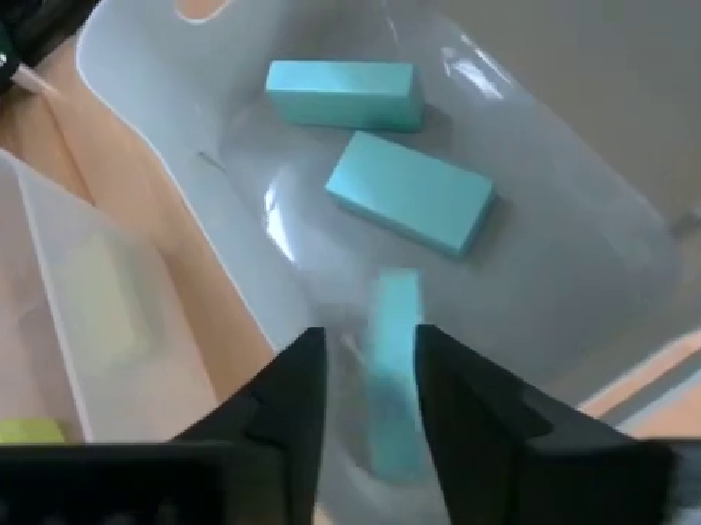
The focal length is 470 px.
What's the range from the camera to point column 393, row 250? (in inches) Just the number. 7.7
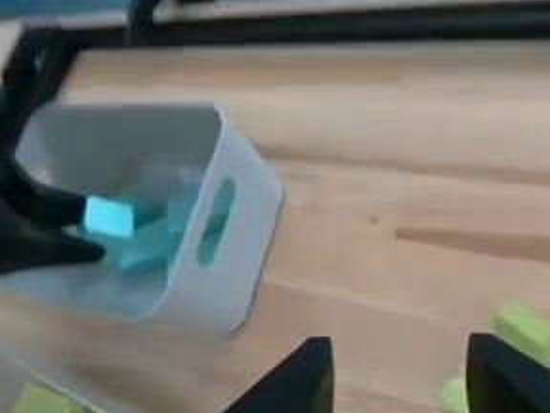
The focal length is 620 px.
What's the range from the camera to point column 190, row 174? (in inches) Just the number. 19.3
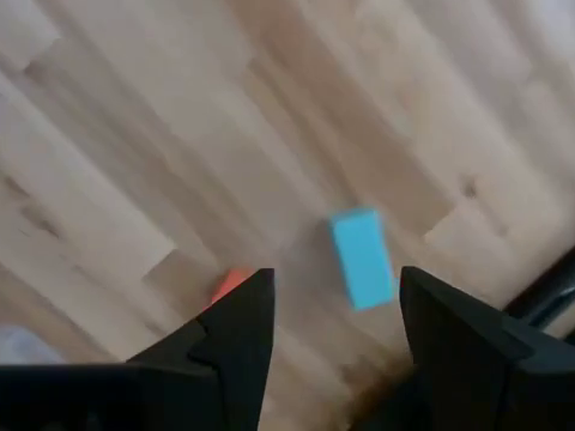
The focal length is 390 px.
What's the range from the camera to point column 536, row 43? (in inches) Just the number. 10.3
